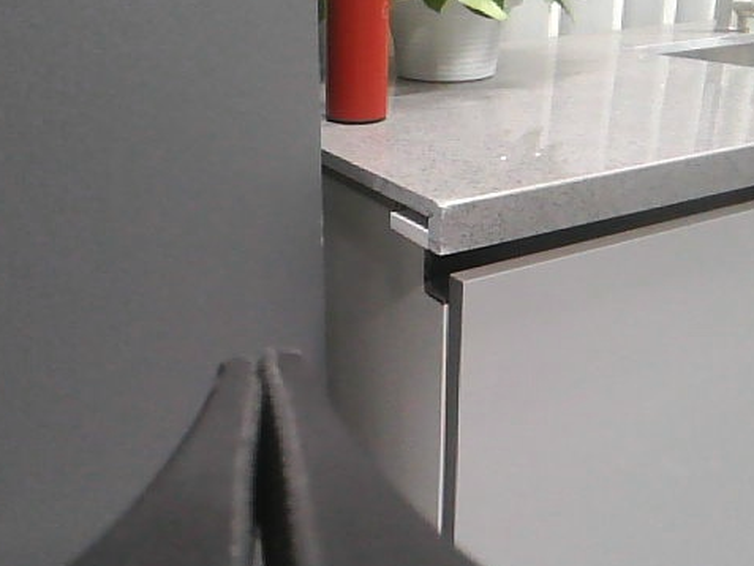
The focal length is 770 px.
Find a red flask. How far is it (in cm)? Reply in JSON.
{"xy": [358, 5], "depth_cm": 82.0}
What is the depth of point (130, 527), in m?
0.072
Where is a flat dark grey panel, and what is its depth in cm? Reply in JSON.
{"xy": [21, 147], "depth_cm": 45.4}
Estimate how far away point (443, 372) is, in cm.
68.9
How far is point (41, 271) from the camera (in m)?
0.482
